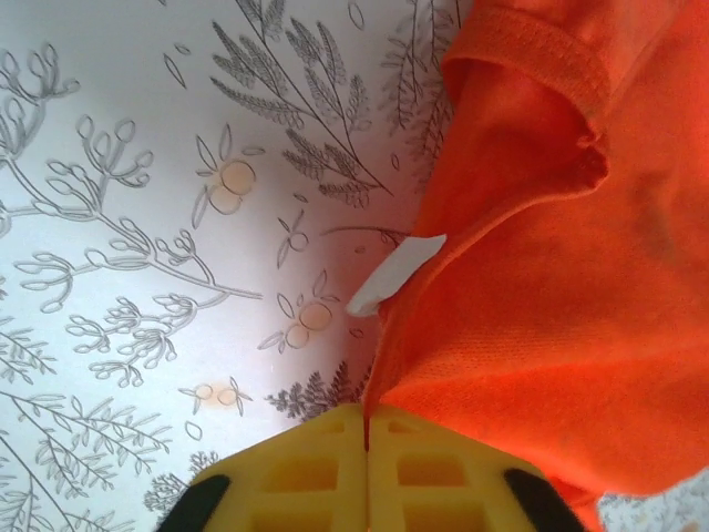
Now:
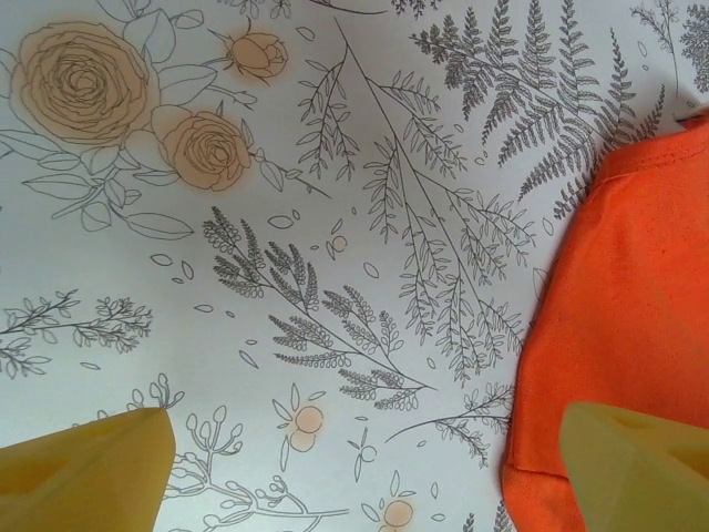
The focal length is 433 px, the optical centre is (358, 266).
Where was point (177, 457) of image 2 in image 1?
[60, 166]
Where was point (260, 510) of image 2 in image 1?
[159, 264]
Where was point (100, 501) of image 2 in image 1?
on the gripper
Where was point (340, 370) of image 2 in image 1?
[289, 131]
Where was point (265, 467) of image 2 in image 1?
[173, 215]
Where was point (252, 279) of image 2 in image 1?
out of view
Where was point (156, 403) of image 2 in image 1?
[38, 88]
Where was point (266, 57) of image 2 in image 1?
out of view
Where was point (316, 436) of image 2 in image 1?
[242, 200]
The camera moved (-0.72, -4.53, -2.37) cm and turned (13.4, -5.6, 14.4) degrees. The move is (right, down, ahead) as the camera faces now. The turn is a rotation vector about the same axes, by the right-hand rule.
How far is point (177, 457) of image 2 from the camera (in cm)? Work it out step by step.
In image 1: (60, 166)
Lens distortion: small
With the camera's turn undone = (60, 166) rotated by (-13.4, 5.6, -14.4) degrees = (118, 337)
Shift in y = 337 - 457 = -120 px
Pixels from centre = 337 - 266 = 71 px
Depth = (focal length * move down - pixels from centre * move ahead) / shift = (433 * (-4.53) - 71 * (-2.37)) / (-120) = (-1961.49 - (-168.27)) / (-120) = -1793.22 / (-120) = 14.9 cm
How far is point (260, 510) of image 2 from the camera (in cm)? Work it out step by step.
In image 1: (159, 264)
Lens distortion: small
With the camera's turn undone = (159, 264) rotated by (-13.4, 5.6, -14.4) degrees = (220, 409)
Shift in y = 409 - 510 = -101 px
Pixels from centre = 409 - 266 = 143 px
Depth = (focal length * move down - pixels from centre * move ahead) / shift = (433 * (-4.53) - 143 * (-2.37)) / (-101) = (-1961.49 - (-338.91)) / (-101) = -1622.58 / (-101) = 16.1 cm
